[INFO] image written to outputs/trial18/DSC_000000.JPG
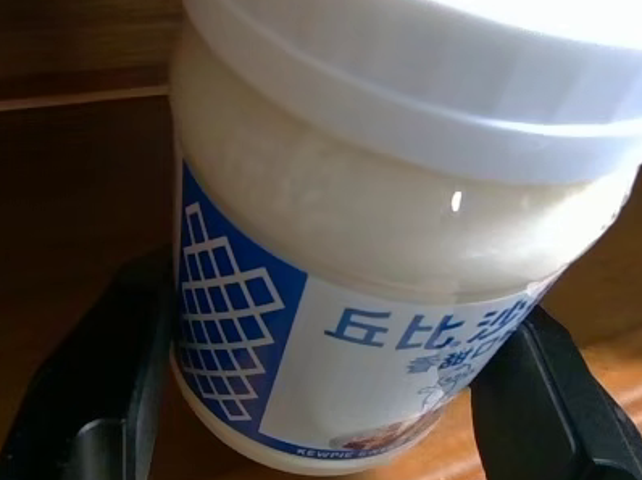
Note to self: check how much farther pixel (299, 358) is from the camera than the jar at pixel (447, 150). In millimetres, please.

23

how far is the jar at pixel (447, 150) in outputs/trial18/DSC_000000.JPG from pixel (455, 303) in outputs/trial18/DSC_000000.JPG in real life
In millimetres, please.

20

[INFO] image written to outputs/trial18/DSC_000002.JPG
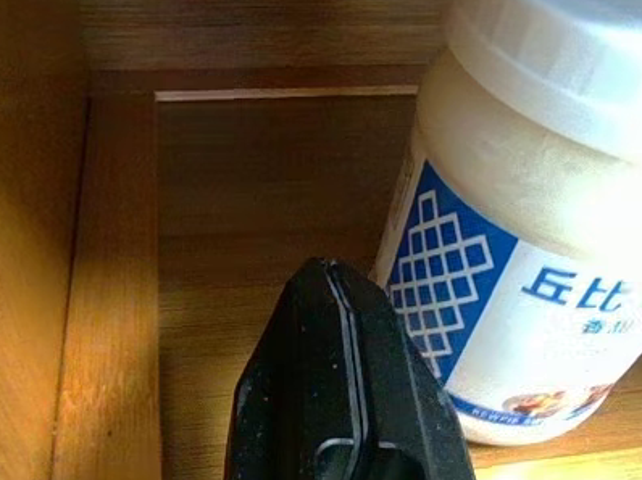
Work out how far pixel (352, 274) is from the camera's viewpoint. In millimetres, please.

102

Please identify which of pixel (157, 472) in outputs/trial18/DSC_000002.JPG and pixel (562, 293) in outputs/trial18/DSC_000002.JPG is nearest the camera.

pixel (562, 293) in outputs/trial18/DSC_000002.JPG

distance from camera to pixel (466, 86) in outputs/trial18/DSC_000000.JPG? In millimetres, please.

52

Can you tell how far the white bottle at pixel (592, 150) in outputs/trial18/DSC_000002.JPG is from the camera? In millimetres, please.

88

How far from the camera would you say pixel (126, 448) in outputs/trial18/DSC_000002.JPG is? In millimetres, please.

137

